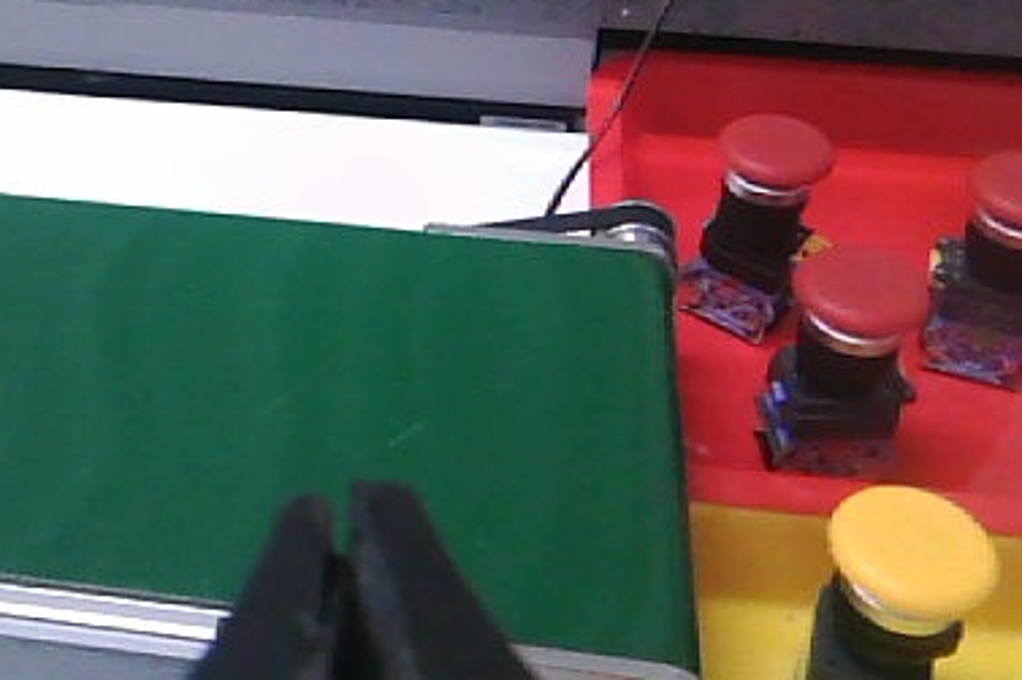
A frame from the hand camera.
From this photo, how wide is the red button near (779, 153)? A rough figure will do.
Answer: 4 centimeters
Compare the red tray near (1007, 451) with the yellow button near (917, 559): which one is closer to the camera?
(1) the red tray (2) the yellow button
Answer: 2
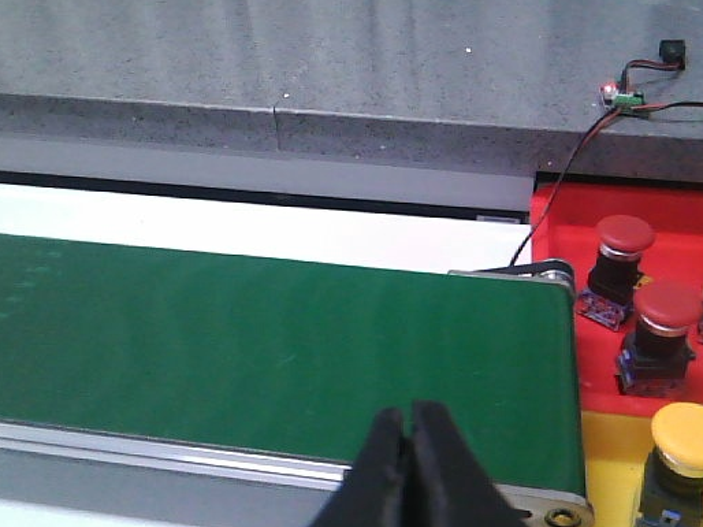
Compare the red button near (628, 234) with the red tray near (691, 221): which one is closer to the camera?
(1) the red button (2) the red tray
Answer: 1
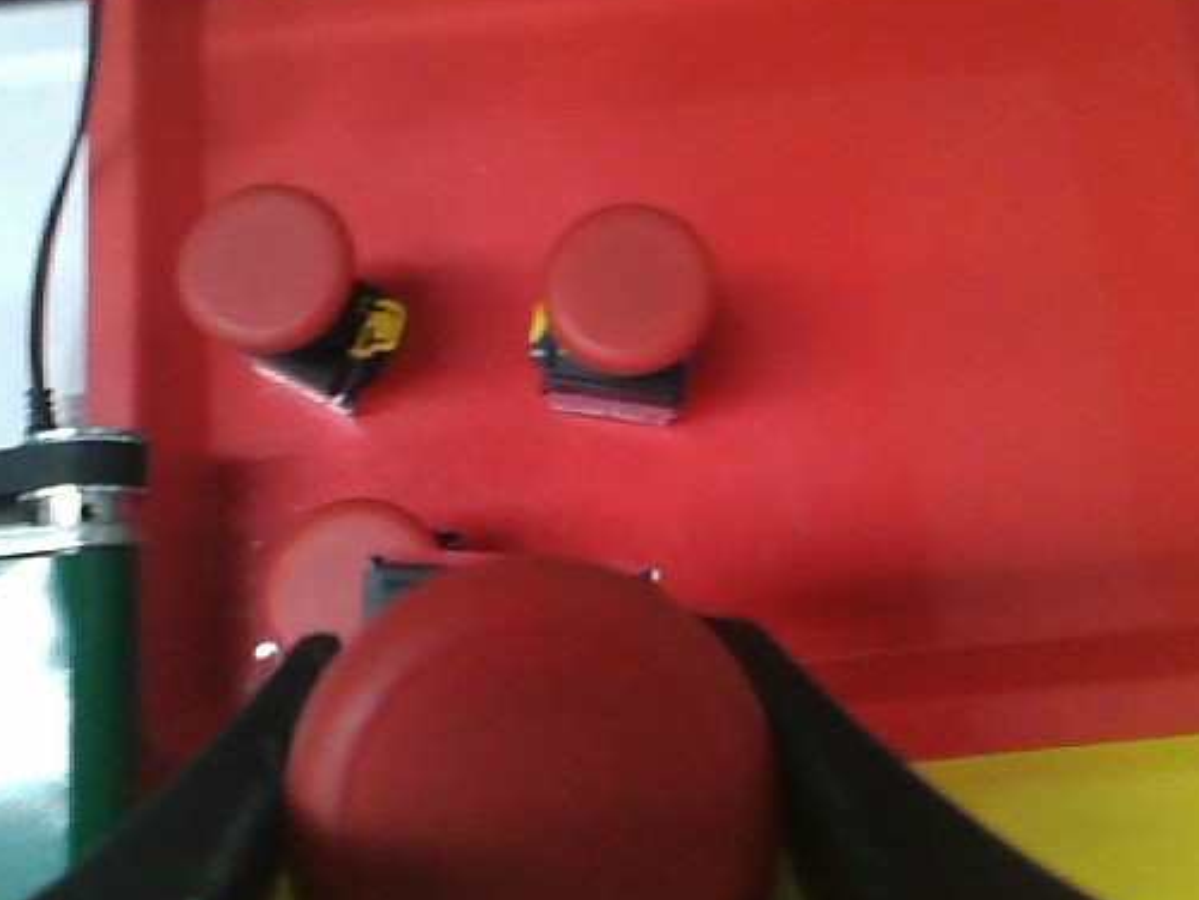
Compare the red tray near (963, 108) with the red button near (266, 264): which one is closer to the camera?
(1) the red tray (2) the red button
Answer: 2
